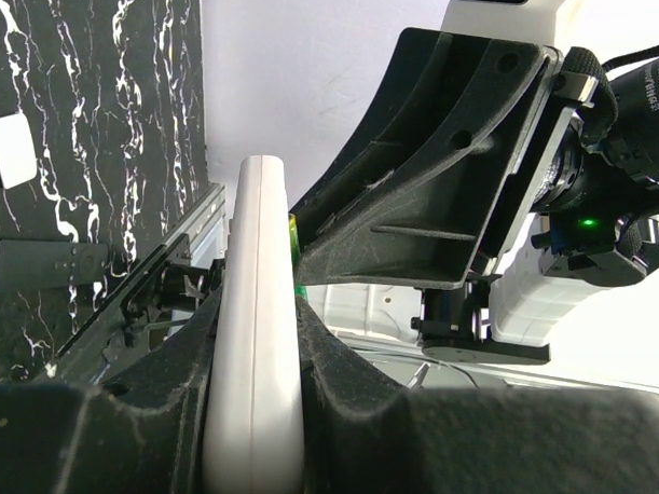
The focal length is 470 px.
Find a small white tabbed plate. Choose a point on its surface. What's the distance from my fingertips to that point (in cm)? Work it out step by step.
Where the fingertips would meet: at (258, 297), depth: about 14.9 cm
Small white tabbed plate: at (9, 128), depth: about 33.1 cm
Ahead = object depth - fingertip depth = 33.1 - 14.9 = 18.2 cm
Right of the fingertips: about -18.1 cm
Down from the fingertips: about -9.9 cm
Distance = sqrt(ahead^2 + right^2 + down^2) = sqrt(18.2^2 + (-18.1)^2 + (-9.9)^2) = 27.5 cm
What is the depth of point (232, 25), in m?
0.731
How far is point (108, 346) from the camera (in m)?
0.519
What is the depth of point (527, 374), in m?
0.871
